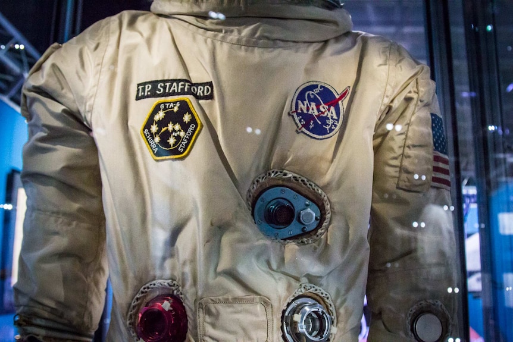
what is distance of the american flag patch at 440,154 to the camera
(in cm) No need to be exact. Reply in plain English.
The range from the camera to the american flag patch at 440,154 is 110 cm.

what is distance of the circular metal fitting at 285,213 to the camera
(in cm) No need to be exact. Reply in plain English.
The range from the camera to the circular metal fitting at 285,213 is 101 cm.

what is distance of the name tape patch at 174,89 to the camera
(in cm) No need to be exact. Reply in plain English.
The range from the camera to the name tape patch at 174,89 is 103 cm.

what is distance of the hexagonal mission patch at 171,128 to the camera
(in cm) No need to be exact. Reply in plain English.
The range from the camera to the hexagonal mission patch at 171,128 is 102 cm.

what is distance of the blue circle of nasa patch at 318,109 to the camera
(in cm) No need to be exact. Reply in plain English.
The range from the camera to the blue circle of nasa patch at 318,109 is 104 cm.

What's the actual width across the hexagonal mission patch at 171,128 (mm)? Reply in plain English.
The true width of the hexagonal mission patch at 171,128 is 99 mm.

